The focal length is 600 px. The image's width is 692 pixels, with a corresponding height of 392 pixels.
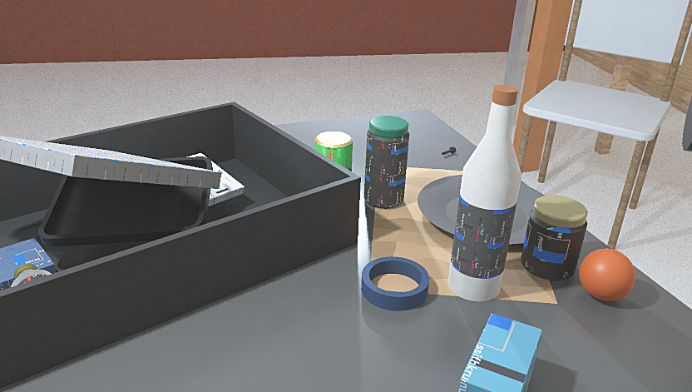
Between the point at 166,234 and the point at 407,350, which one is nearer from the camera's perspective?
the point at 407,350

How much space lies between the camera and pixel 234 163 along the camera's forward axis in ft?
3.980

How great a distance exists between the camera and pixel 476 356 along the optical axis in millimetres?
657

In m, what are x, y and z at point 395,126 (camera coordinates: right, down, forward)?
(0.083, -0.116, 1.012)

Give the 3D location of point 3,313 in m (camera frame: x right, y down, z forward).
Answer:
(-0.372, 0.128, 0.654)

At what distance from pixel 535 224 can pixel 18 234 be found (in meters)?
0.805

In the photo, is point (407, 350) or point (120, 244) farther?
point (120, 244)

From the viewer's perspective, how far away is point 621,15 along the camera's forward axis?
2.205 meters

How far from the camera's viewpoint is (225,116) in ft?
3.871

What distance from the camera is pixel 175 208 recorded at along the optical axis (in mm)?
899

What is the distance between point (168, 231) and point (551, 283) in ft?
1.846

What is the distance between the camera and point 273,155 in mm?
1099

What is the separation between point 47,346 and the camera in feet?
2.308

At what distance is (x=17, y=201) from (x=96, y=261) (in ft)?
1.292

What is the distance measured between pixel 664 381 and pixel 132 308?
0.660 metres

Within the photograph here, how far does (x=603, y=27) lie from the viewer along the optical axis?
7.402ft

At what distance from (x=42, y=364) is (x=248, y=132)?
57.5cm

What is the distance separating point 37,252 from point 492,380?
662 millimetres

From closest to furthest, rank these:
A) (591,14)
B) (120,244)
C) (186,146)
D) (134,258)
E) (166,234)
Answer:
1. (134,258)
2. (166,234)
3. (120,244)
4. (186,146)
5. (591,14)

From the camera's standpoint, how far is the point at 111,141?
105.7 cm

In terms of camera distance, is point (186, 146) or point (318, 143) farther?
point (186, 146)

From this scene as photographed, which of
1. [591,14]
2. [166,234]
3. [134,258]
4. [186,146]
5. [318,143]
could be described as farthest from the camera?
[591,14]

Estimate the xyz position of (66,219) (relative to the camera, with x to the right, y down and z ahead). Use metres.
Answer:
(-0.411, 0.034, 0.886)
